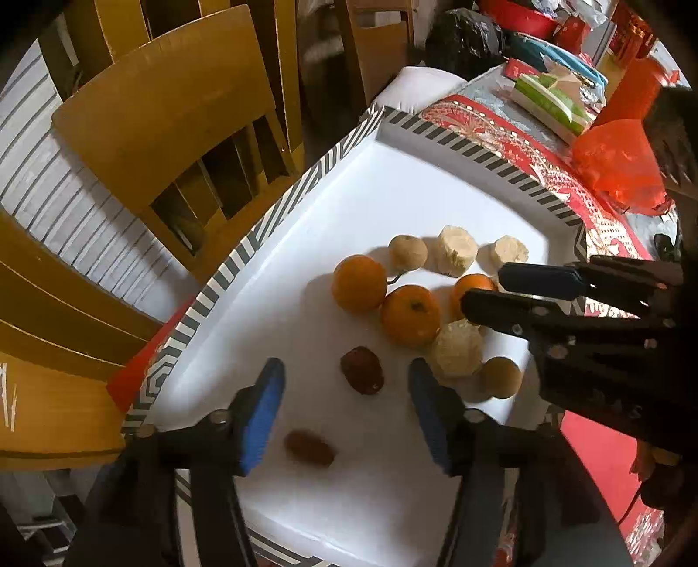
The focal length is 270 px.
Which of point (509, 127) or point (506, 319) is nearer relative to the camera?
point (506, 319)

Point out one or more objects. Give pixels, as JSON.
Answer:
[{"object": "orange plastic bag", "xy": [619, 157]}]

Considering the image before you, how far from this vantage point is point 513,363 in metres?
0.141

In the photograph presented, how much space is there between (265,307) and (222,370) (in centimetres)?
5.0

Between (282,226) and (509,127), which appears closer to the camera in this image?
(282,226)

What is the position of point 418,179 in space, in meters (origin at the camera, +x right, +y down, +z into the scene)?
(0.064, -0.102, 0.217)

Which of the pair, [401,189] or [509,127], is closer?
[401,189]

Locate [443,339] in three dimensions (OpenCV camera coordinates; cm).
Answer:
(5.5, 2.7, 14.5)

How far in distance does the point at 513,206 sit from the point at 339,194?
166mm

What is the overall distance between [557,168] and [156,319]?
930 mm

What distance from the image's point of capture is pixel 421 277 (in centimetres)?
18.1

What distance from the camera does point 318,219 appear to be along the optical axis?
0.195 metres

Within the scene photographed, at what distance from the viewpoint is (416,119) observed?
0.666 feet

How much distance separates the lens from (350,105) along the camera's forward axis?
2.069 ft

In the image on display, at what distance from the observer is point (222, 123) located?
1.291 feet

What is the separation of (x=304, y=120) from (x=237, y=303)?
2.518 feet

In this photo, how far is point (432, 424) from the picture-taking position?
0.083 meters

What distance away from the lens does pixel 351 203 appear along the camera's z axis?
201 mm
